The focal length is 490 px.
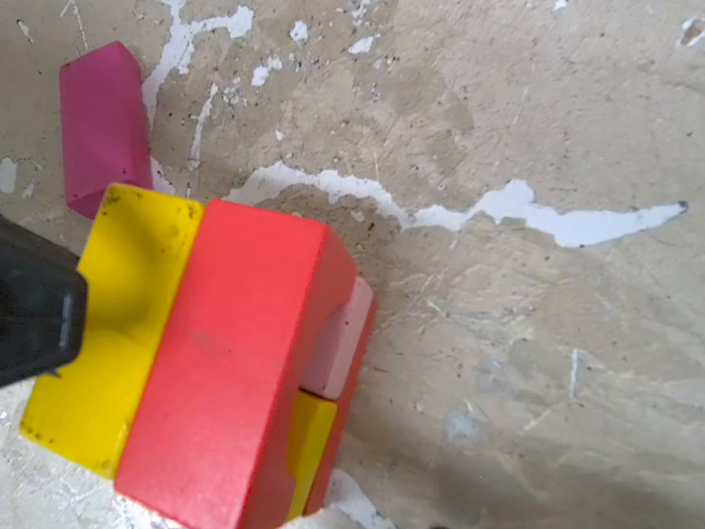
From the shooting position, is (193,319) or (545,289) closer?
(193,319)

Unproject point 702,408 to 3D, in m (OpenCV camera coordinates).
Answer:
(0.086, 0.034, 0.131)

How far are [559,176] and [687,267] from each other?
40 millimetres

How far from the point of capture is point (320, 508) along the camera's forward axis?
0.456 ft

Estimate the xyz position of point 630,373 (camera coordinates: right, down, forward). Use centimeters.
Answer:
(7.1, 2.7, 13.6)

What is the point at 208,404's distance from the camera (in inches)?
3.69

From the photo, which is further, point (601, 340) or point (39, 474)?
point (39, 474)

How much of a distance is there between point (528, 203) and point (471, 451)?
0.070m

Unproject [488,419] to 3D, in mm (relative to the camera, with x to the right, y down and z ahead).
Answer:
(36, 40, 139)

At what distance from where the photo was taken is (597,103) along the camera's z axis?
0.520 ft

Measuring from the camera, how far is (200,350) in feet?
0.318

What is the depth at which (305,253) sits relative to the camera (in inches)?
3.83

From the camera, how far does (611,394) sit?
5.34 inches

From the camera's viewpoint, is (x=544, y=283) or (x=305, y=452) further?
(x=544, y=283)

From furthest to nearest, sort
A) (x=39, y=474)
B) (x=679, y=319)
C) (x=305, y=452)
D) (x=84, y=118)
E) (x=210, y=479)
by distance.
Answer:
(x=84, y=118)
(x=39, y=474)
(x=679, y=319)
(x=305, y=452)
(x=210, y=479)

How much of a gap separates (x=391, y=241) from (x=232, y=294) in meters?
0.072

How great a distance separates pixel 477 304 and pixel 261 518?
84 mm

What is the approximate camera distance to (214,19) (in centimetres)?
20.1

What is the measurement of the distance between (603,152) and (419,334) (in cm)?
7.3

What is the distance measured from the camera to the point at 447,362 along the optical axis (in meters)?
0.146

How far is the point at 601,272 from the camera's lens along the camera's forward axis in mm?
145

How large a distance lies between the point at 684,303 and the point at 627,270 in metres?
0.015

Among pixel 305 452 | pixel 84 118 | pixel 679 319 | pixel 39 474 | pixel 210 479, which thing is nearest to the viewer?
pixel 210 479
